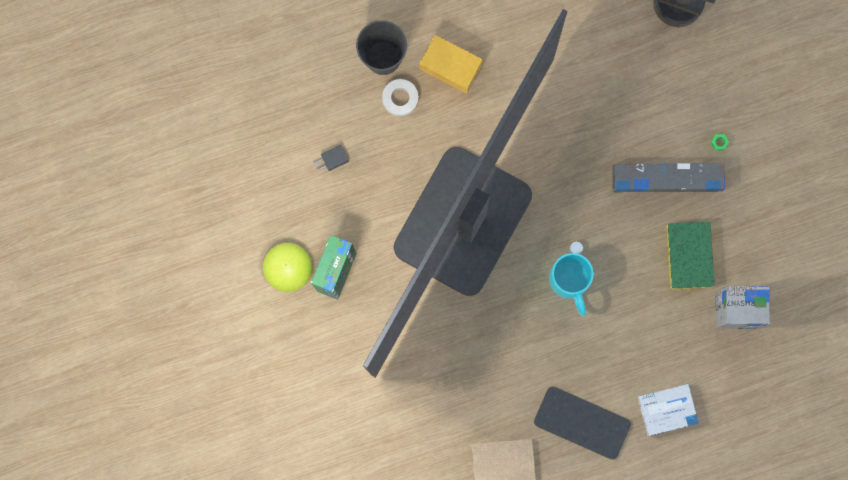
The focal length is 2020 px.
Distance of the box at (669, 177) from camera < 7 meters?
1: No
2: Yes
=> 2
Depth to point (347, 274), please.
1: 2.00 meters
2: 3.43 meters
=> 2
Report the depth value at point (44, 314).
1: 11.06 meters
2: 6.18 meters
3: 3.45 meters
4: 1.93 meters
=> 3
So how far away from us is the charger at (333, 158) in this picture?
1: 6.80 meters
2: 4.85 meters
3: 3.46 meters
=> 3
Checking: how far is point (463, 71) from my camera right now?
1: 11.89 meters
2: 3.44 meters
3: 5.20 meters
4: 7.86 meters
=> 2
